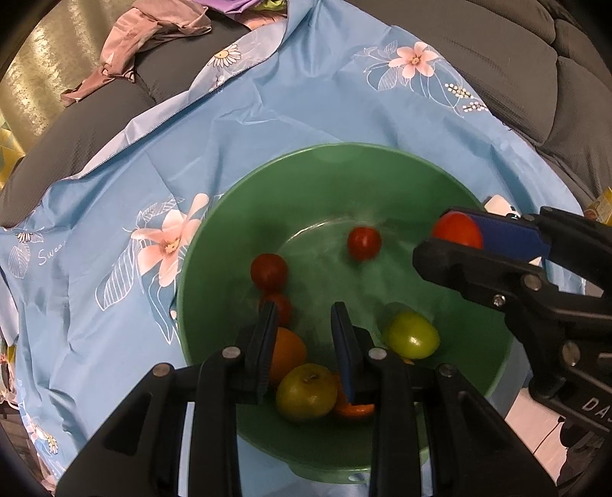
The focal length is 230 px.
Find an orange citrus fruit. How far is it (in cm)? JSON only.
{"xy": [290, 349], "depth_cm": 14.0}
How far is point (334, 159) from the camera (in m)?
0.168
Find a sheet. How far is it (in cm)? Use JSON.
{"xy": [326, 75], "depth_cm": 40.6}
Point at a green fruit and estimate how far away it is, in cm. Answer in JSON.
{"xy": [411, 335], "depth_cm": 13.7}
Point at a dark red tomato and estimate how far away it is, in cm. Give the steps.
Location: (364, 242)
Edges: (347, 243), (381, 243)
Span in the image = 381 - 347 = 34 px
True span ~ 2.8 cm
Depth = focal length * true span / span in the image = 230 * 2.8 / 34 = 18.9 cm
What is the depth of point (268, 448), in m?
0.081
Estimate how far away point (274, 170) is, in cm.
16.2
